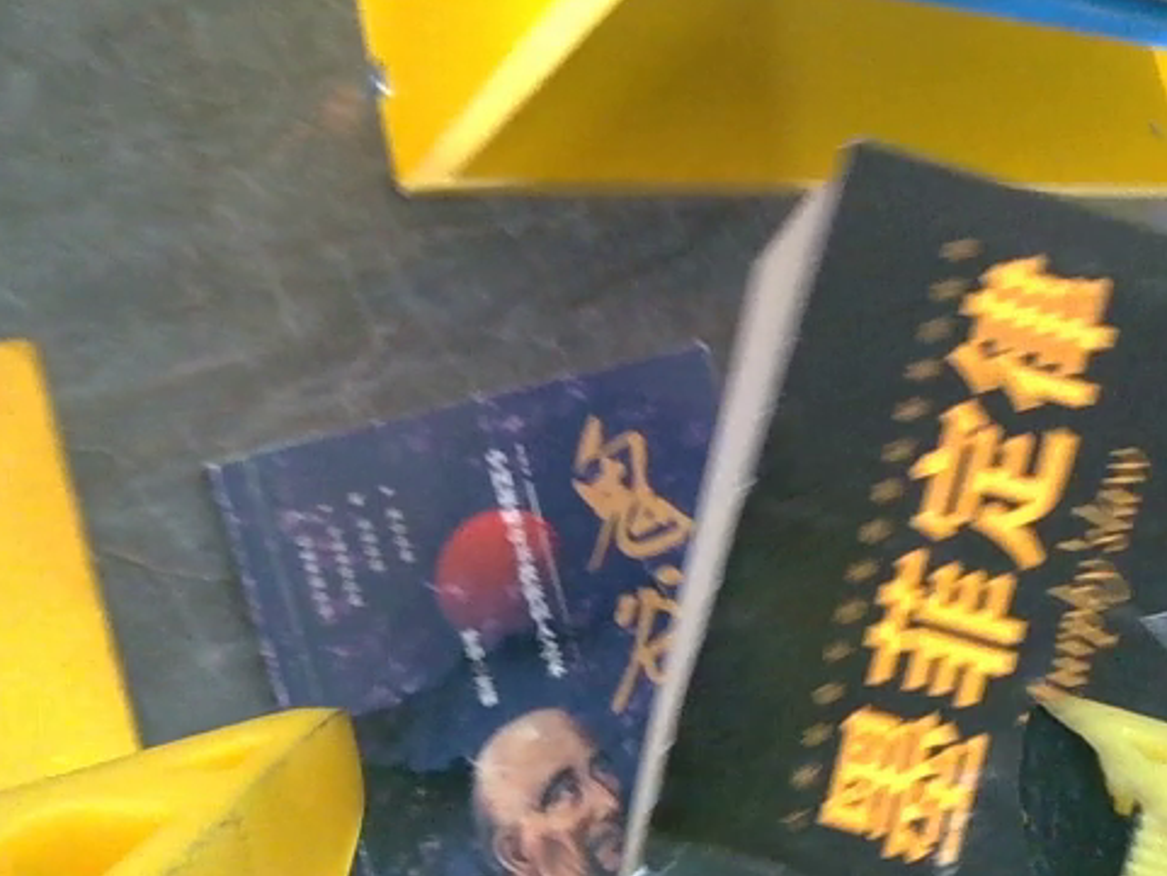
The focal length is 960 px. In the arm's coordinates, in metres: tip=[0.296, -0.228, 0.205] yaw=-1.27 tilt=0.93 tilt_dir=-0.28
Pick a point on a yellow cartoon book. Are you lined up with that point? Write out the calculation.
Yellow cartoon book: at (15, 673)
Going straight down, the gripper lands at: (252, 708)
Gap right in the picture ≈ -0.053 m
Gap up in the picture ≈ 0.008 m
Picture right, in the arm's axes = (cos(yaw), sin(yaw)) = (cos(-1.27), sin(-1.27)) = (0.296, -0.955)
Picture up, in the arm's axes = (-sin(yaw), cos(yaw)) = (0.955, 0.296)
Move = gap right × picture right + gap up × picture up = -0.053 × (0.296, -0.955) + 0.008 × (0.955, 0.296) = (-0.008, 0.053) m
Target = tip + move = (0.296, -0.228) + (-0.008, 0.053) = (0.288, -0.175) m
Distance to move = √((-0.008)² + 0.053²) = 0.054 m
Lined up (within 0.02 m)? 0.054 ≥ 0.02, so no
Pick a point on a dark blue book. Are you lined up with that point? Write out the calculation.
Dark blue book: at (462, 571)
Going straight down, the gripper lands at: (252, 708)
Gap right in the picture ≈ 0.048 m
Gap up in the picture ≈ 0.036 m
Picture right, in the arm's axes = (cos(yaw), sin(yaw)) = (cos(-1.27), sin(-1.27)) = (0.296, -0.955)
Picture up, in the arm's axes = (-sin(yaw), cos(yaw)) = (0.955, 0.296)
Move = gap right × picture right + gap up × picture up = 0.048 × (0.296, -0.955) + 0.036 × (0.955, 0.296) = (0.049, -0.035) m
Target = tip + move = (0.296, -0.228) + (0.049, -0.035) = (0.345, -0.263) m
Distance to move = √(0.049² + (-0.035)²) = 0.060 m
Lined up (within 0.02 m)? 0.060 ≥ 0.02, so no
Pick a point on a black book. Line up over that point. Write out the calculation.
Black book: at (1044, 450)
Going straight down, the gripper lands at: (252, 708)
Gap right in the picture ≈ 0.100 m
Gap up in the picture ≈ 0.048 m
Picture right, in the arm's axes = (cos(yaw), sin(yaw)) = (cos(-1.27), sin(-1.27)) = (0.296, -0.955)
Picture up, in the arm's axes = (-sin(yaw), cos(yaw)) = (0.955, 0.296)
Move = gap right × picture right + gap up × picture up = 0.100 × (0.296, -0.955) + 0.048 × (0.955, 0.296) = (0.075, -0.081) m
Target = tip + move = (0.296, -0.228) + (0.075, -0.081) = (0.371, -0.309) m
Distance to move = √(0.075² + (-0.081)²) = 0.110 m
Lined up to begin with (within 0.02 m)? 0.110 ≥ 0.02, so no
